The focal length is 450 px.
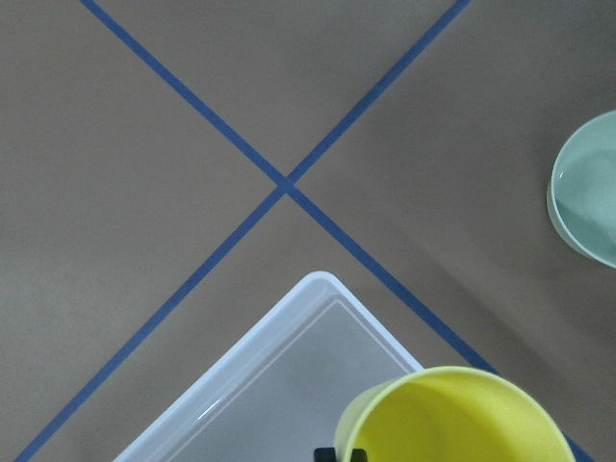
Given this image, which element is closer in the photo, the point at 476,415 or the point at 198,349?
the point at 476,415

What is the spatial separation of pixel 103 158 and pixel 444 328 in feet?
1.141

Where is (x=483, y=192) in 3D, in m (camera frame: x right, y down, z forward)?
(0.144, -0.034, 0.367)

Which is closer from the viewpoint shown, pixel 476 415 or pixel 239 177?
pixel 476 415

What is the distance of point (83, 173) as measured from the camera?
1.420ft

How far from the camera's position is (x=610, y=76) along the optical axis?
14.34 inches

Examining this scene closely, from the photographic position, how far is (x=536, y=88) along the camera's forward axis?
1.224ft

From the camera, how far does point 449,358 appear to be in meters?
0.352

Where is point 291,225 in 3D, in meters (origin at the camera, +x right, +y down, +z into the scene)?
(-0.015, -0.007, 0.390)

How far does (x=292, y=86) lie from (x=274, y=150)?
63mm

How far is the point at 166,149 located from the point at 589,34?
1.256ft

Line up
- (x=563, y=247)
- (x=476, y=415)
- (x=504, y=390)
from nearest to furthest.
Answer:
(x=504, y=390), (x=476, y=415), (x=563, y=247)

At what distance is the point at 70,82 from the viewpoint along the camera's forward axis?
45.1 cm

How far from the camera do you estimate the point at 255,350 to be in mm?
377

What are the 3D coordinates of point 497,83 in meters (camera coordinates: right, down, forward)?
(0.160, -0.127, 0.379)

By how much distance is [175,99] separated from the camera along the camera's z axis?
16.86 inches

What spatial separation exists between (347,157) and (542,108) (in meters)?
0.165

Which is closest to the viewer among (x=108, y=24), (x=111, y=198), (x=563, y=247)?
(x=563, y=247)

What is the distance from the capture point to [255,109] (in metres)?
0.413

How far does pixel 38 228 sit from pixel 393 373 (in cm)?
35.7

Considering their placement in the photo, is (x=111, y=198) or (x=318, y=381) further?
(x=111, y=198)

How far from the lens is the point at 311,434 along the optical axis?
36.0 centimetres

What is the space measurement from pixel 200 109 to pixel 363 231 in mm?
193
